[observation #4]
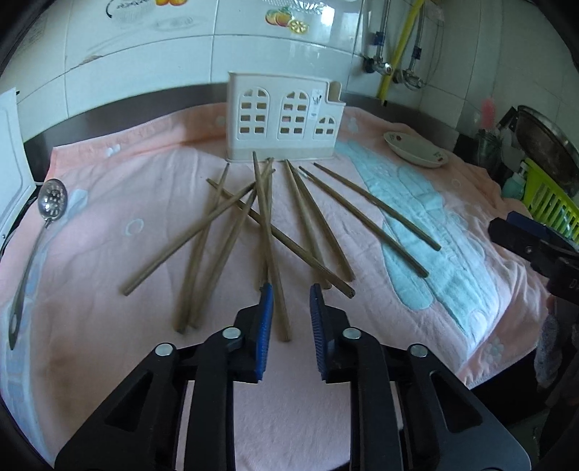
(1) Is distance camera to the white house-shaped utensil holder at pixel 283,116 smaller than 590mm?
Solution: yes
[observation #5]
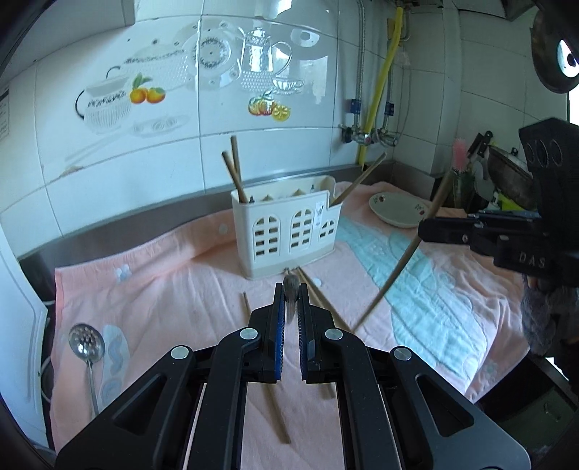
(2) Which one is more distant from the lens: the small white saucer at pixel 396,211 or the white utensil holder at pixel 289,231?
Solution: small white saucer
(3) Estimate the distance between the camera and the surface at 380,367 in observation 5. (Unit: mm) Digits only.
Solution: 66
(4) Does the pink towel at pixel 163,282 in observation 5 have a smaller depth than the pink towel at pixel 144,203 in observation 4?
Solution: no
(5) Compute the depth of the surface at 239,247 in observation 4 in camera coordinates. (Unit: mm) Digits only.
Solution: 205
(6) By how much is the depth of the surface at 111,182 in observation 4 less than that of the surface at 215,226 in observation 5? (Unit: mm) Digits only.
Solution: 173
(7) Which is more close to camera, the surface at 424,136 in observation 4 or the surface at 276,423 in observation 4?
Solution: surface at 276,423 in observation 4
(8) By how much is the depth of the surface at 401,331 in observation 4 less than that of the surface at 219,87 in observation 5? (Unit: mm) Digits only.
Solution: 170
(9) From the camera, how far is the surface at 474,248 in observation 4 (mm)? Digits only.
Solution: 258
